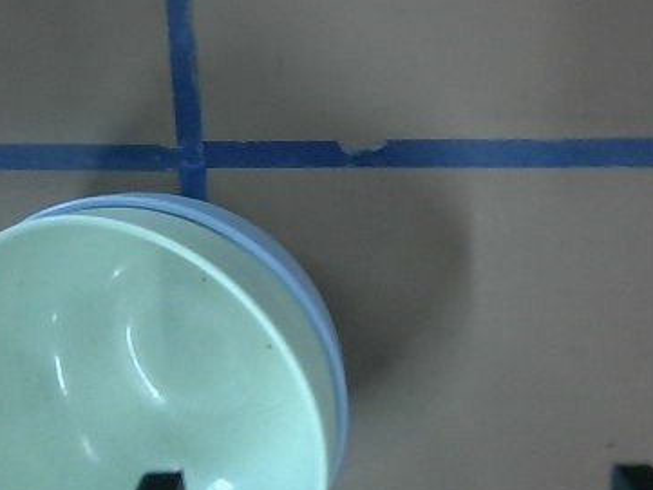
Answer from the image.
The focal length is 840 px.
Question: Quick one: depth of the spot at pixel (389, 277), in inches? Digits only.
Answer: 11.7

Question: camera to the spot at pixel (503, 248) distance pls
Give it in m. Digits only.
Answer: 0.287

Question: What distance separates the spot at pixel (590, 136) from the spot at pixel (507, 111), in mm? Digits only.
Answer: 28

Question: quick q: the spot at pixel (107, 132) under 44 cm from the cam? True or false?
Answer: true

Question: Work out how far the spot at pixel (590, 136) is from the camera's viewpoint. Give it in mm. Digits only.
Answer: 270

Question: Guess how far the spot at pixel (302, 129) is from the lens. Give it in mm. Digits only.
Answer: 286

